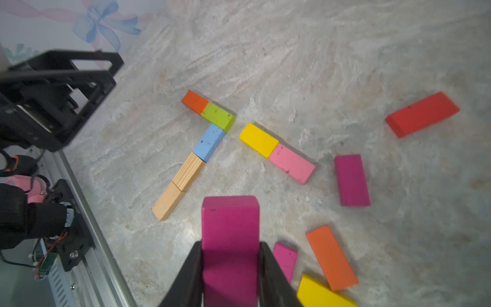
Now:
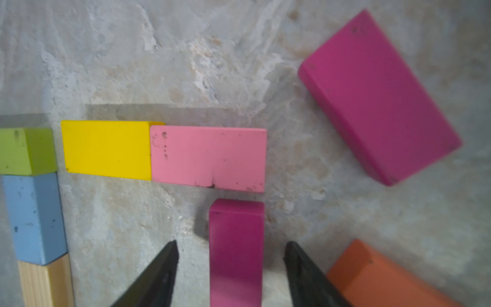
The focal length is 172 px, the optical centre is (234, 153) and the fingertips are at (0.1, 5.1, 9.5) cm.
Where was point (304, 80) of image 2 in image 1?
[334, 162]
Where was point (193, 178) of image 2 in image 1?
[282, 165]
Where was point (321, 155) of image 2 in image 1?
[328, 189]
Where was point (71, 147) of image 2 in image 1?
[246, 131]
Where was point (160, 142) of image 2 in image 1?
[279, 149]
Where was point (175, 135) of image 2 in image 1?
[285, 150]
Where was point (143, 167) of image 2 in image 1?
[267, 152]
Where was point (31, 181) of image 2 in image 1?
[222, 131]
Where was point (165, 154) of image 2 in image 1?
[278, 153]
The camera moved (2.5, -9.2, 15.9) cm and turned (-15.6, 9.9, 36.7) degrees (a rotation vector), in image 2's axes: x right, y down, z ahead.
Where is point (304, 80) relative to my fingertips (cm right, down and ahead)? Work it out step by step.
Same point in image 1: (334, 162)
Lens distortion: small
With the camera's turn undone = (334, 162) rotated by (15.6, -9.9, -36.7) degrees = (276, 66)
Parallax in x = 276 - 304 = -28 px
Pixels from centre = 276 - 234 = 42 px
Depth = (focal length · move right - pixels from centre · move ahead) / parallax = (172 · 2.5 - 42 · 15.9) / (-28) = (430 - 667.8) / (-28) = -237.8 / (-28) = 8.5 cm
Right of the camera ≈ 3.4 cm
Down from the camera ≈ -3.4 cm
From the fingertips = (right, down, depth) - fingertips = (3.4, -3.4, 8.5) - (0.1, 5.1, 9.5) = (3.3, -8.5, -1.0) cm
Is that point where the fingertips would close? no
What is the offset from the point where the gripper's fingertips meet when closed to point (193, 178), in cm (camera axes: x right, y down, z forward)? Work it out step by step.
Same point in image 1: (282, 165)
Lens distortion: small
With the camera's turn undone = (282, 165) rotated by (15.6, -9.9, -36.7) degrees = (237, 99)
Parallax in y = 99 - 178 = -79 px
Pixels from centre = 99 - 153 = -54 px
Depth = (focal length · move down - pixels from centre · move ahead) / parallax = (172 · (-9.2) - (-54) · 15.9) / (-79) = (-1582.4 - (-858.6)) / (-79) = -723.8 / (-79) = 9.2 cm
Right of the camera = (x - centre x) · depth / focal length = (193 - 234) · 9.2 / 172 = -2.2 cm
Down from the camera = (y - centre y) · depth / focal length = (178 - 153) · 9.2 / 172 = 1.3 cm
From the fingertips = (right, down, depth) - fingertips = (-2.2, 1.3, 9.2) - (0.1, 5.1, 9.5) = (-2.3, -3.8, -0.3) cm
Is that point where the fingertips would close? no
